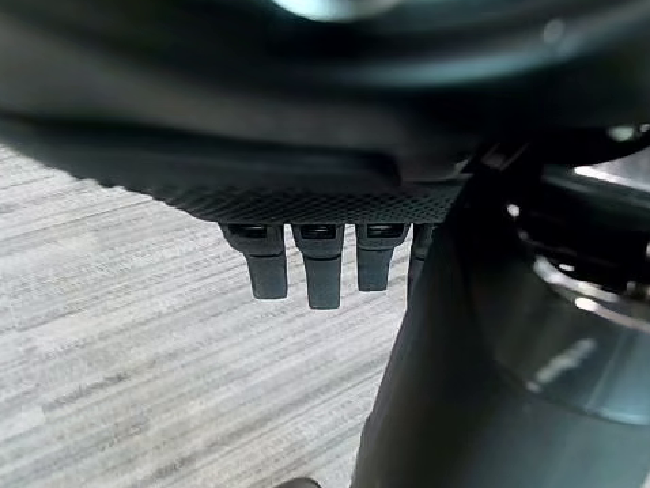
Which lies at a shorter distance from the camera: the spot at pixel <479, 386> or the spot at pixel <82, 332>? The spot at pixel <479, 386>
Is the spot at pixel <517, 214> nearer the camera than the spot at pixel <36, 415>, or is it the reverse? The spot at pixel <517, 214>
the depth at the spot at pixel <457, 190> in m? About 0.079 m
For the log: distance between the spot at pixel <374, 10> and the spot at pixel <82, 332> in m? About 0.641 m
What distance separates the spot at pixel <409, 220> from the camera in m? About 0.093 m
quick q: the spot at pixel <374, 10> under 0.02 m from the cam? No
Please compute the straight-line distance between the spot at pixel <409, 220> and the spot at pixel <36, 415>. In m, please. About 0.624 m
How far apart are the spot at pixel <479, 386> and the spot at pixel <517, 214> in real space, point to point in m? About 0.028 m
